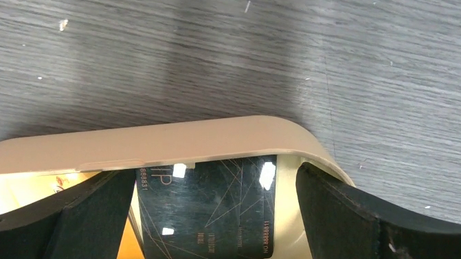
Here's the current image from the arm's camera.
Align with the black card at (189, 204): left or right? Pretty sure it's left.
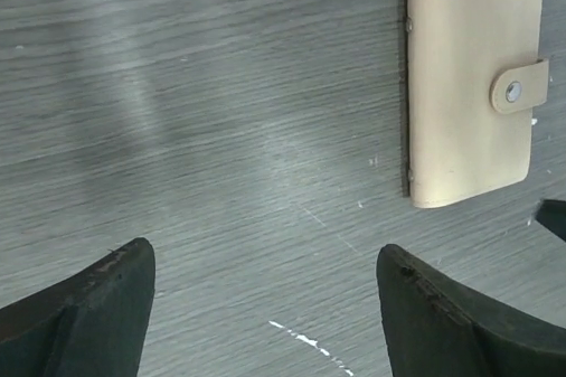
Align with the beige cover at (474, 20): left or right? Pretty sure it's right.
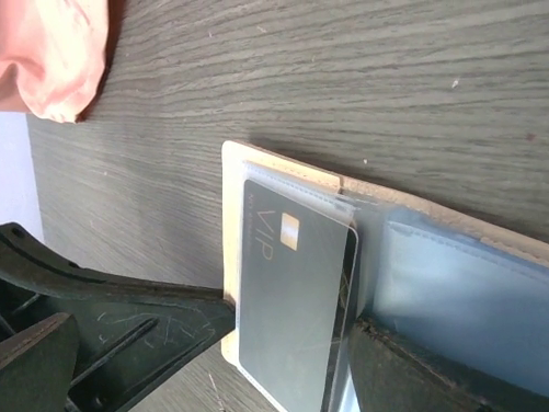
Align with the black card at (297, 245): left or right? Pretty sure it's right.
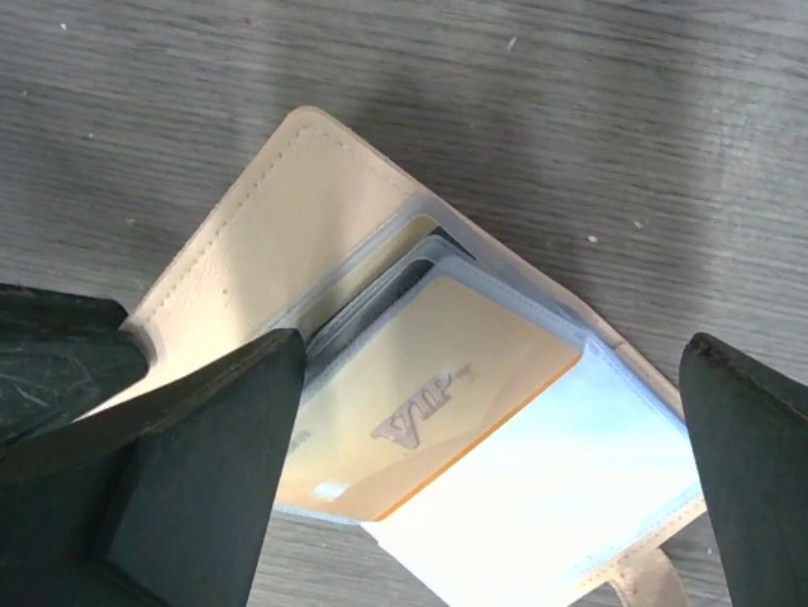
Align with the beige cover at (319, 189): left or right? Pretty sure it's left.
